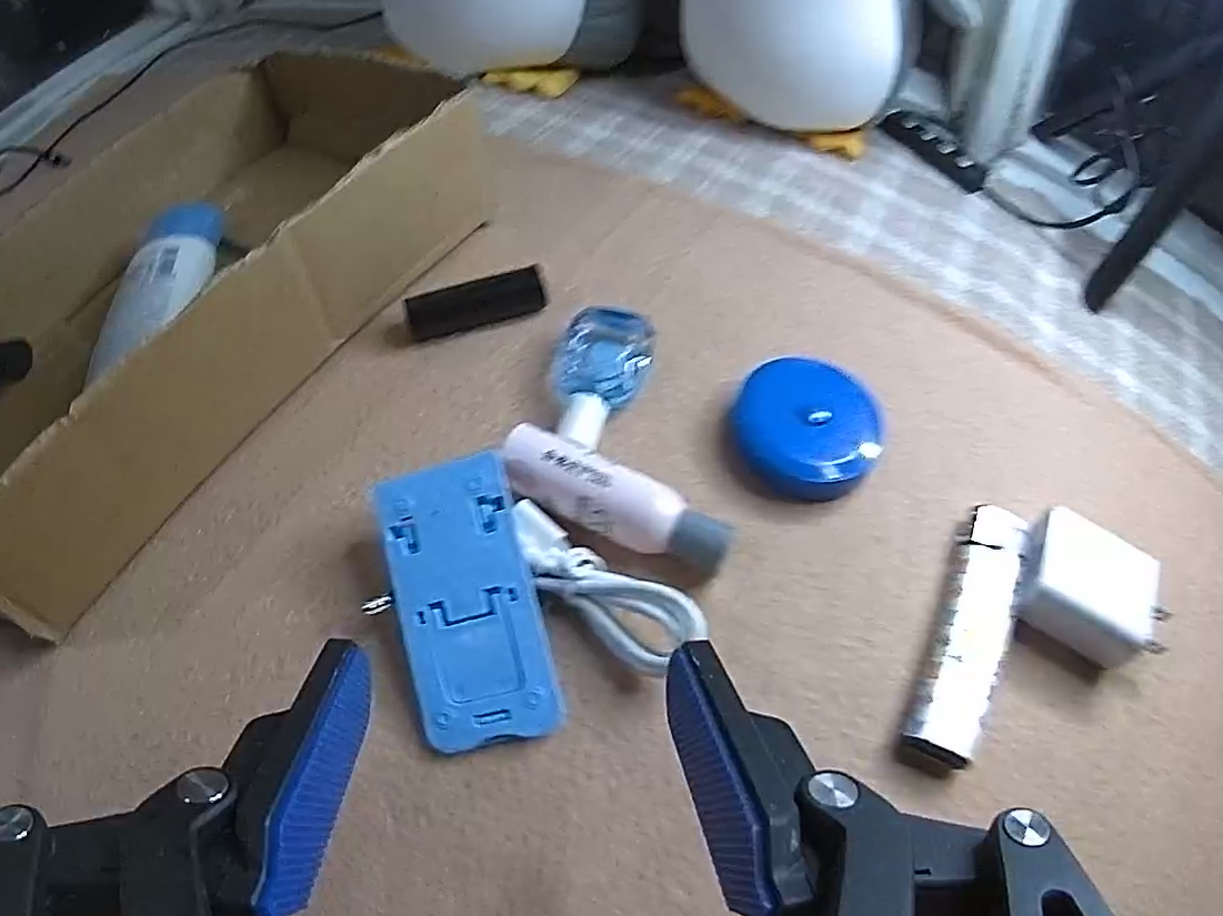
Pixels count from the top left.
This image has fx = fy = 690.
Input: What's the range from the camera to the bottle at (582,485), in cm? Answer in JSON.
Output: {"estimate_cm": 19.0}
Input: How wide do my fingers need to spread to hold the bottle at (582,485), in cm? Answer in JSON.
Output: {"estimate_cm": 1.9}
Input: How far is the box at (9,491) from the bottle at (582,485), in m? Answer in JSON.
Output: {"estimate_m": 0.163}
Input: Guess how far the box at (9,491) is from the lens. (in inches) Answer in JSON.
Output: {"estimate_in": 6.0}
